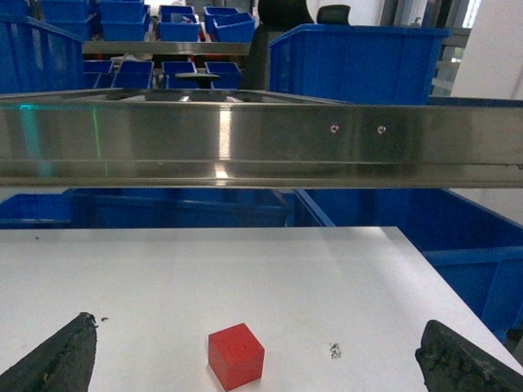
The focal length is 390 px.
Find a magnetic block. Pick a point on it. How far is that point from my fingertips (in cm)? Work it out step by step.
Where the fingertips would meet: at (256, 330), depth ≈ 10.1 cm
Magnetic block: at (237, 355), depth ≈ 31.3 cm
Forward = object depth - fingertip depth = 31.3 - 10.1 = 21.2 cm
Right of the fingertips ≈ 0.4 cm
Down from the fingertips ≈ 6.9 cm
Total distance = √(forward² + right² + down²) = √(21.2² + 0.4² + 6.9²) = 22.3 cm
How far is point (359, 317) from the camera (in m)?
0.403
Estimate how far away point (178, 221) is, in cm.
83.5
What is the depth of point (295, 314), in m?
0.404
